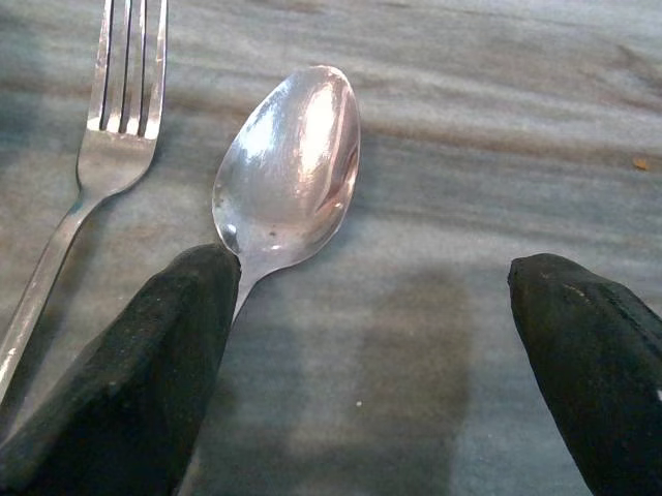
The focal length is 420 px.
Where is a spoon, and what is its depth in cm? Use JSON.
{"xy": [289, 169], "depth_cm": 11.4}
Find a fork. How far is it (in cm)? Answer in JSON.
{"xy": [109, 135], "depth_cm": 12.6}
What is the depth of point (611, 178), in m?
0.148
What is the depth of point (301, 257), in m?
0.114
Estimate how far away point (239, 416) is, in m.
0.095
